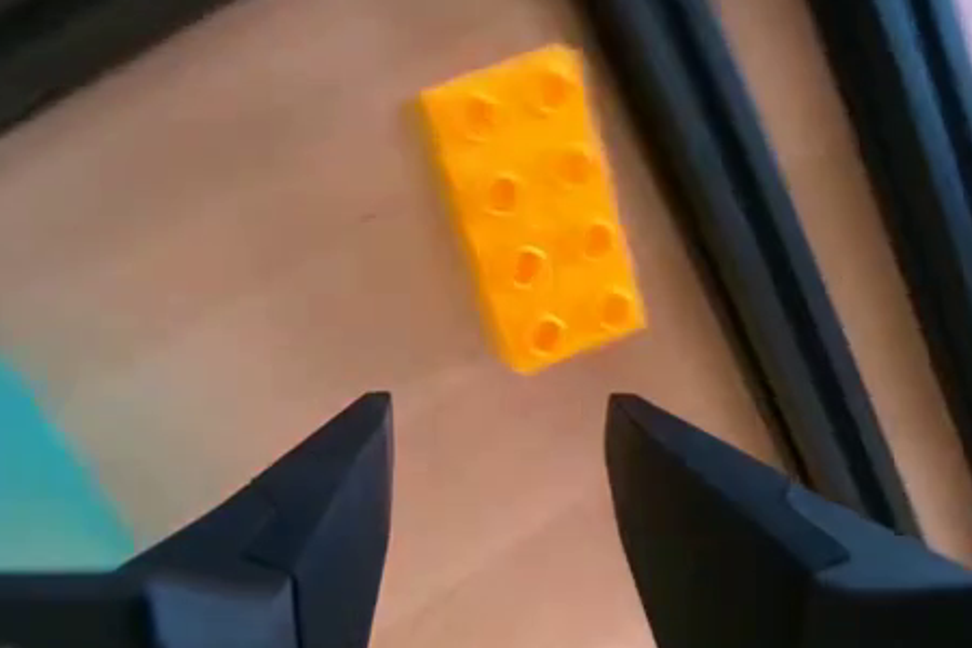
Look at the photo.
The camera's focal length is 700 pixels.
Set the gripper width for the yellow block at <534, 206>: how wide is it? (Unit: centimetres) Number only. 3.4
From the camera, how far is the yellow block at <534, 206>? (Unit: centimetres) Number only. 14.4
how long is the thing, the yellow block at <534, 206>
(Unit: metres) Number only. 0.063
